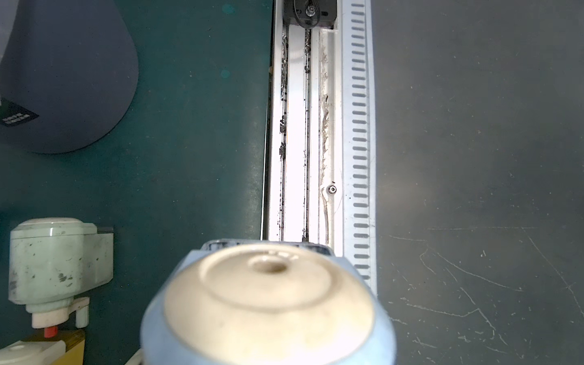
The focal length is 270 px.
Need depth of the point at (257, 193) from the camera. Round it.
Around 32 cm
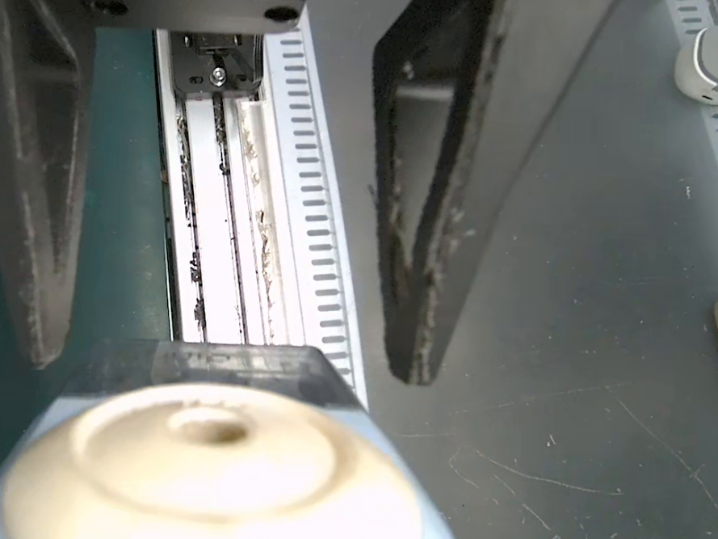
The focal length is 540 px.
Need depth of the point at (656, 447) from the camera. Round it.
Around 47 cm
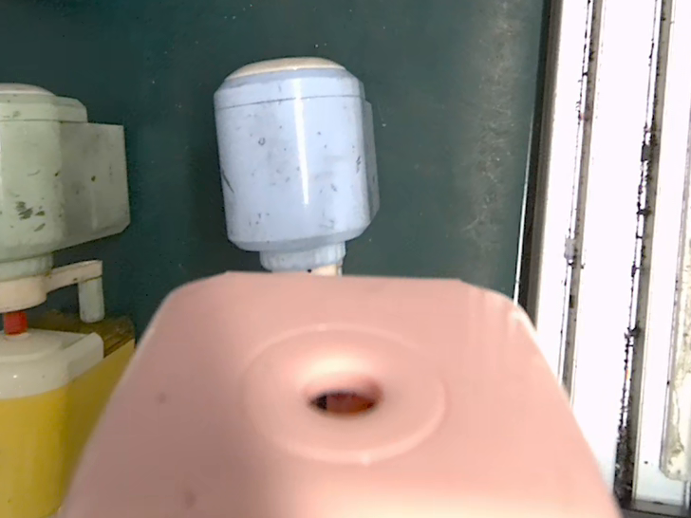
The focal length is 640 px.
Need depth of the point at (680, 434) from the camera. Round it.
Around 30 cm
